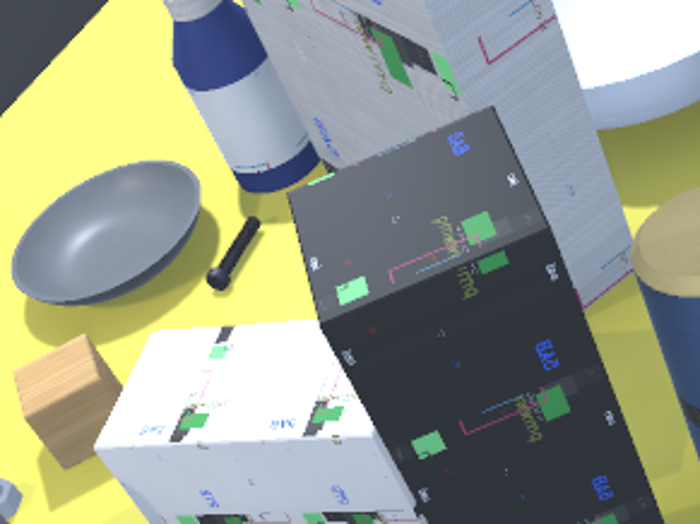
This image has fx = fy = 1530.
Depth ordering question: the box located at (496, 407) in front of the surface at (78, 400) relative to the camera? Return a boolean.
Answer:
True
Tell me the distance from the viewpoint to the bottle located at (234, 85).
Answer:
About 81.5 cm
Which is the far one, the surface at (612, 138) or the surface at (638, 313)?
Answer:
The surface at (612, 138)
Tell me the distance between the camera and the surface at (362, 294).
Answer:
About 42.1 cm
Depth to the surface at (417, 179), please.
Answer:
About 45.2 cm
